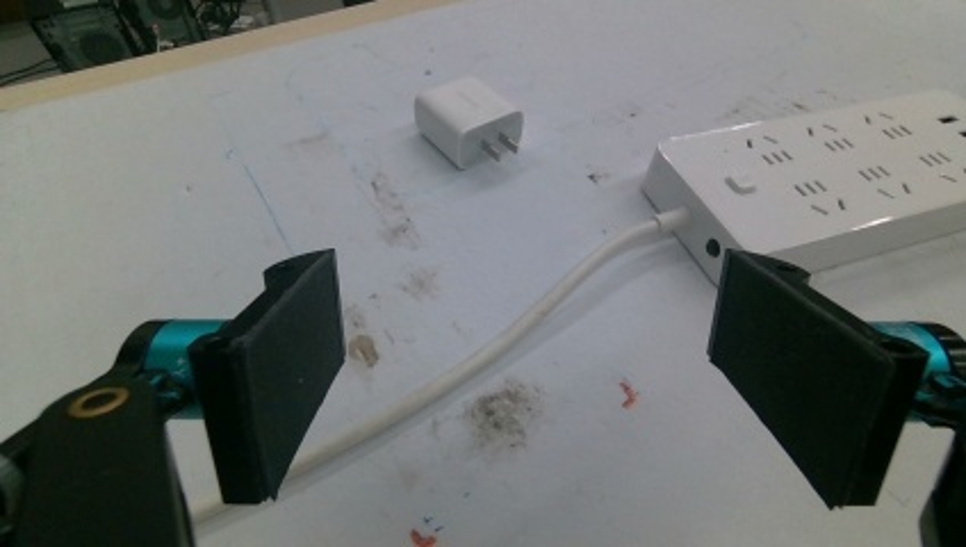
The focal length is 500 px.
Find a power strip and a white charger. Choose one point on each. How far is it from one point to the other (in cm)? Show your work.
Power strip: pixel (832, 181), depth ≈ 25.1 cm
White charger: pixel (470, 124), depth ≈ 27.6 cm
Offset across the image ≈ 18.9 cm
Depth offset = 27.6 - 25.1 = 2.5 cm
Total distance = √(offset across the image² + depth offset²) = √(18.9² + 2.5²) = 19.1 cm
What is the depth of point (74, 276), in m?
0.24
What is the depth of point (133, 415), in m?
0.06
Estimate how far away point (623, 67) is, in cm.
37.5
